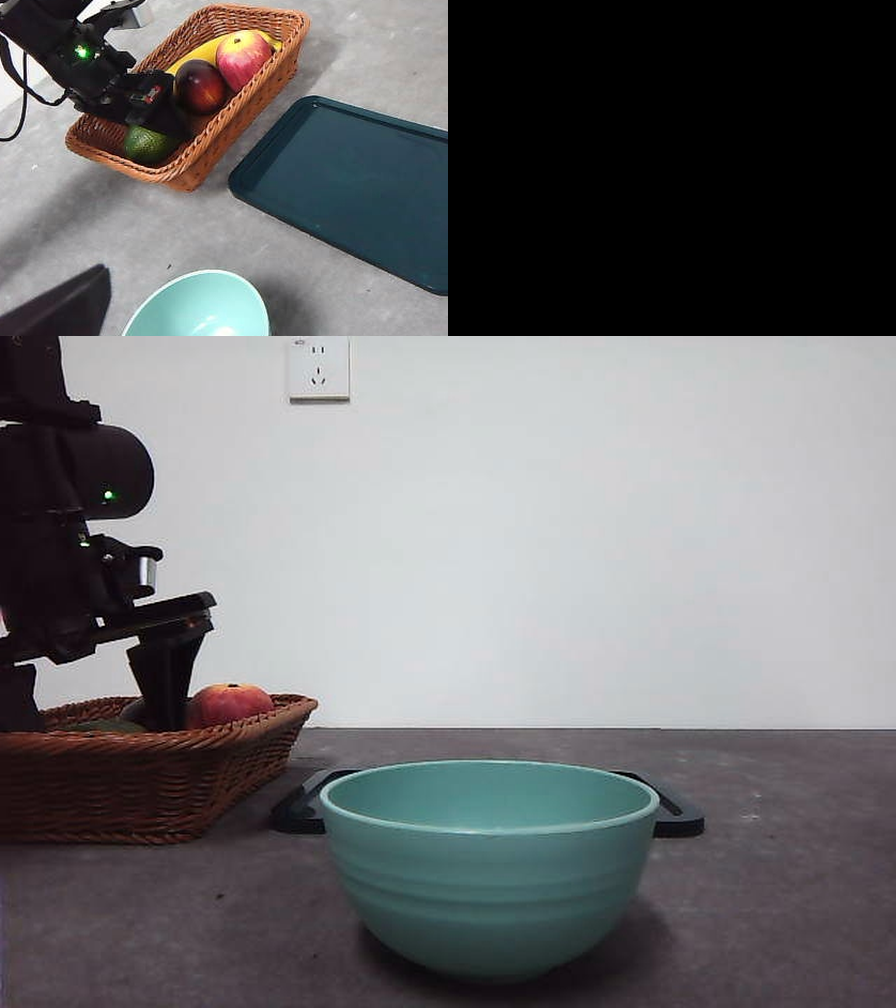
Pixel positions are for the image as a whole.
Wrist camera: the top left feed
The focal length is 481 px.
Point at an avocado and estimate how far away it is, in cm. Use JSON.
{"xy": [150, 143], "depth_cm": 54.3}
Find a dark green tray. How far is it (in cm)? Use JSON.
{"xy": [380, 185], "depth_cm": 47.0}
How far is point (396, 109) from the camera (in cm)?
54.1
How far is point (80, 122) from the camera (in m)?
0.580
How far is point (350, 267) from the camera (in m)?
0.425
